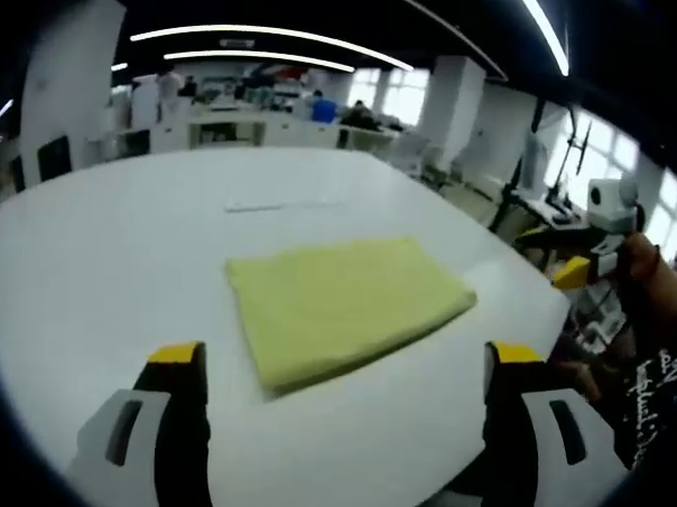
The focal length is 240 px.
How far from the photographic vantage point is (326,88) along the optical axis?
557.8 cm

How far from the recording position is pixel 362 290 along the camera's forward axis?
13.87 inches

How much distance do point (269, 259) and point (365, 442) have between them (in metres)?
0.29

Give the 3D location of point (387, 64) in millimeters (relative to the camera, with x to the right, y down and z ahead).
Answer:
(1258, -4962, 4712)

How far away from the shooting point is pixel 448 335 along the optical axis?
0.31 m

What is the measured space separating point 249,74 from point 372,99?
3355mm

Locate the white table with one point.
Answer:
[110, 251]

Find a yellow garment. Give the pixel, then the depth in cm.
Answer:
[345,301], 32.9 cm

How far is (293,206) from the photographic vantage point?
21.13 inches

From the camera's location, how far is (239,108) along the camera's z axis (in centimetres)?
392.5

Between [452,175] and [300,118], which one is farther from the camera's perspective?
[452,175]

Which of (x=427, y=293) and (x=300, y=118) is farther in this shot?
(x=300, y=118)

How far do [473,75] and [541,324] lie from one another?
4.85m

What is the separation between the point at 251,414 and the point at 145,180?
0.73 m

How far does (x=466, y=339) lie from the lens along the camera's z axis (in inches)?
11.89

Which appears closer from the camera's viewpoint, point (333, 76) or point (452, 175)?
point (452, 175)

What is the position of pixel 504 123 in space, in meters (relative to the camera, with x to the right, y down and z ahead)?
(3.255, -2.522, 3.299)

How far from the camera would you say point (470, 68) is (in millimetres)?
2884

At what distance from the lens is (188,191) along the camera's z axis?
1.692ft
